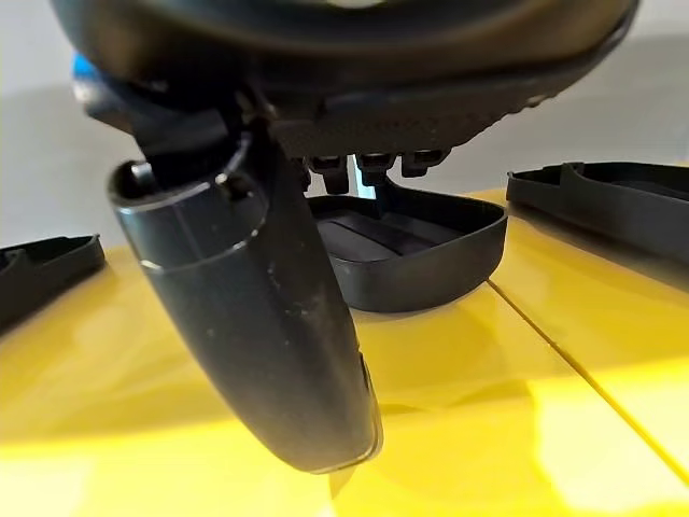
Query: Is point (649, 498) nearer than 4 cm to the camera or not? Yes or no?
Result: No.
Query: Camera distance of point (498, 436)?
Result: 11.2 cm.
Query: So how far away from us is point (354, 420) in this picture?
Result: 8.5 cm.
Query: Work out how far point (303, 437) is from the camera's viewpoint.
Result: 8.4 cm.
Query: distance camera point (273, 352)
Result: 6.6 cm.
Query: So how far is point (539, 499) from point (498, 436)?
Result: 2.1 cm.
